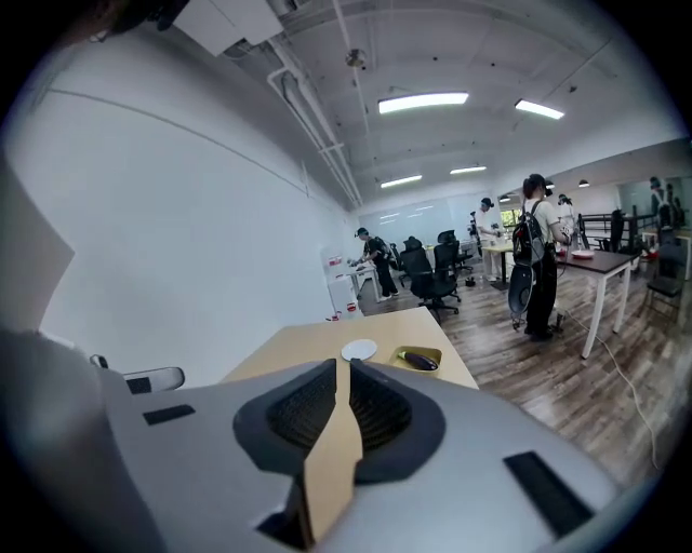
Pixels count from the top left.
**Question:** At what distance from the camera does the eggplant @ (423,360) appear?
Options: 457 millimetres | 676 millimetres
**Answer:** 457 millimetres

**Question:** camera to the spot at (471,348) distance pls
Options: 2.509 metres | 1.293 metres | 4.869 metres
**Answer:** 1.293 metres

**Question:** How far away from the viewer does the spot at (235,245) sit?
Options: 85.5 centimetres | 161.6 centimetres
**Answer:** 85.5 centimetres

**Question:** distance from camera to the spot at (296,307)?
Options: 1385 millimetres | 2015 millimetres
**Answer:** 1385 millimetres

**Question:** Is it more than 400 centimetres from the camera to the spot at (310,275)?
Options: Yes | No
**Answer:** No

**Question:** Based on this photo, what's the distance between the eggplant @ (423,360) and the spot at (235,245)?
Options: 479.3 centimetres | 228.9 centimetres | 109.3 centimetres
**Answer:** 109.3 centimetres

